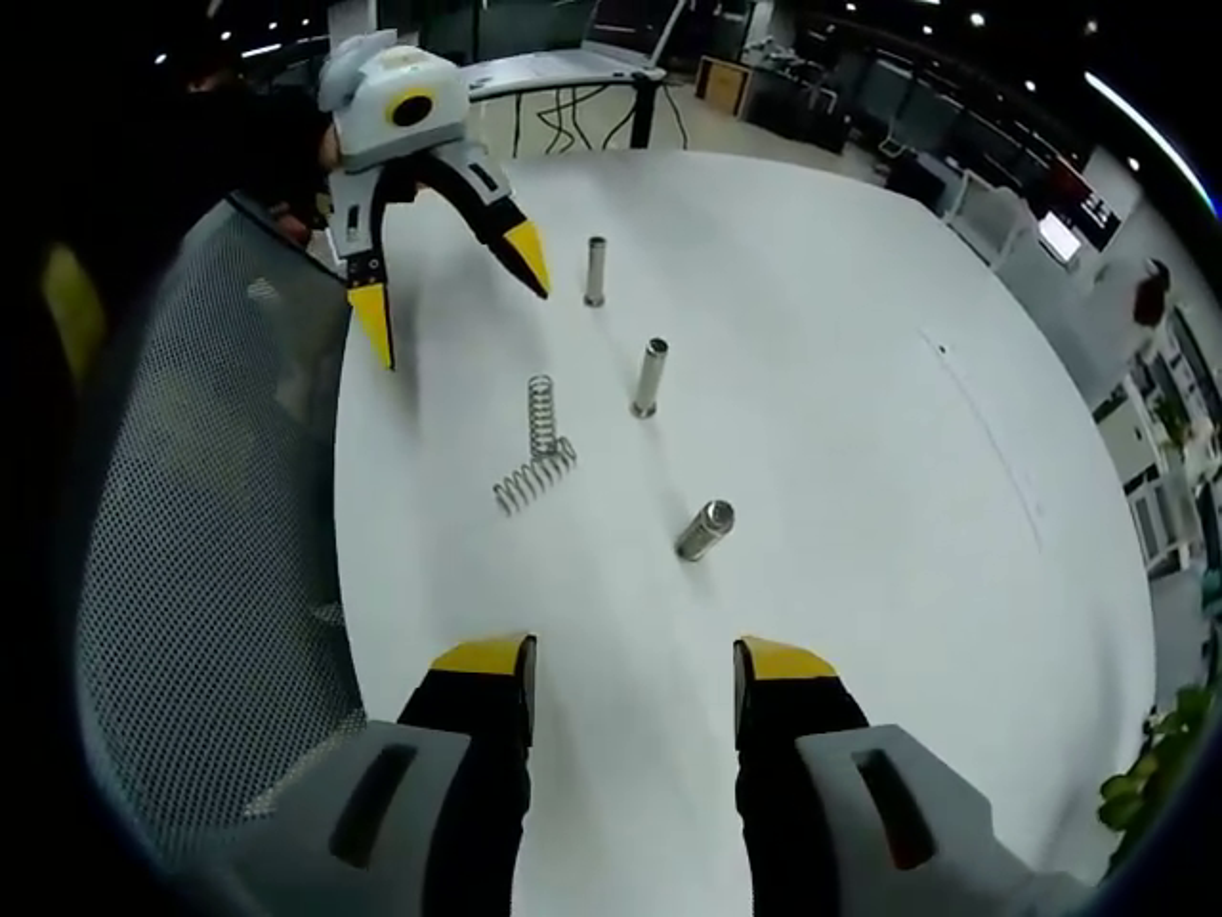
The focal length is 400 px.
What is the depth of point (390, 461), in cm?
22.4
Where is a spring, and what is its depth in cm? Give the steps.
Pixel: (537, 476)
Opposite edges: (498, 504), (573, 450)
Apparent size = √((573 − 498)² + (504 − 450)²) = 92 px
Actual size ≈ 5.4 cm
Depth = focal length × actual size / apparent size = 400 × 5.4 / 92 = 23.5 cm
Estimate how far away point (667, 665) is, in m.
0.189
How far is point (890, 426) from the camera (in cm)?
28.1
